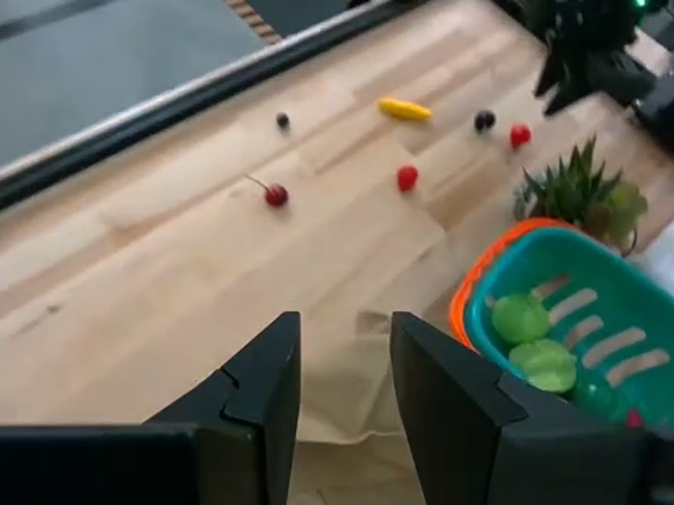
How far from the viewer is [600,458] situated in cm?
4.3

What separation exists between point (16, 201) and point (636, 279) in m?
0.553

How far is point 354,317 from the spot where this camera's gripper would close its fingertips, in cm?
32.4

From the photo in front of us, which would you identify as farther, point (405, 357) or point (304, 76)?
point (304, 76)

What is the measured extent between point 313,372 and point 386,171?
0.840ft

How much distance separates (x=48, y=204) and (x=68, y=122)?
1.233 m

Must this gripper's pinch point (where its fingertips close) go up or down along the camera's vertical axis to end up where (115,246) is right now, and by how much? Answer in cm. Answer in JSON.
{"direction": "up", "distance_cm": 2.6}

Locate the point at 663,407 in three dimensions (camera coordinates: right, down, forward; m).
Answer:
(0.293, 0.140, 0.421)

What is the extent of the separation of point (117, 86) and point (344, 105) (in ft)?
4.275

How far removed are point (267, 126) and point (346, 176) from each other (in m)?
0.104

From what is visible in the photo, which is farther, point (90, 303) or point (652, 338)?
point (652, 338)

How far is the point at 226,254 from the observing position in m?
0.429

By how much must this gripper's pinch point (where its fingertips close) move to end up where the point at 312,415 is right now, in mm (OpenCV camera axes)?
(-23, 101, 225)

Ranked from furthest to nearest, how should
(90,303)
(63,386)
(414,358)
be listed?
(90,303), (63,386), (414,358)

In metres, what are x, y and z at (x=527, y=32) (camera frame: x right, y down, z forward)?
(0.284, -0.330, 0.697)

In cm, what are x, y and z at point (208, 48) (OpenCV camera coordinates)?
(-48.7, -77.1, 169.1)

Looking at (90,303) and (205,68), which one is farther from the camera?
(205,68)

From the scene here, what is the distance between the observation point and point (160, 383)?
1.198ft

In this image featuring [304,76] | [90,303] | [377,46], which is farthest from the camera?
[377,46]

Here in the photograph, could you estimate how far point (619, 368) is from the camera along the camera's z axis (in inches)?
17.74

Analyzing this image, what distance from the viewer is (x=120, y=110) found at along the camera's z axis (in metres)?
1.481

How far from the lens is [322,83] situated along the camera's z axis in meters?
0.555

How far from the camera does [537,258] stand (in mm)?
425

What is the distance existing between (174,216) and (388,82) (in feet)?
1.059

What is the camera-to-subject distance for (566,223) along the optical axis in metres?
0.442

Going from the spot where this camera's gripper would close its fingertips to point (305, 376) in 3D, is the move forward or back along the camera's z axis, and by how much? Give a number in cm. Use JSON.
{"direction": "forward", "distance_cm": 24.1}

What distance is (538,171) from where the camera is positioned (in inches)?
22.47
